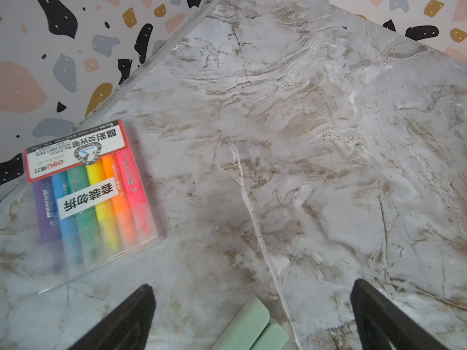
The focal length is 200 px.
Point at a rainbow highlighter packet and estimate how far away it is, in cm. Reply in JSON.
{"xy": [95, 221], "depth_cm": 17.9}
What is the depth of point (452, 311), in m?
0.187
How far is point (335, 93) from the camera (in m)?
0.278
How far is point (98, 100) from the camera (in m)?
0.297
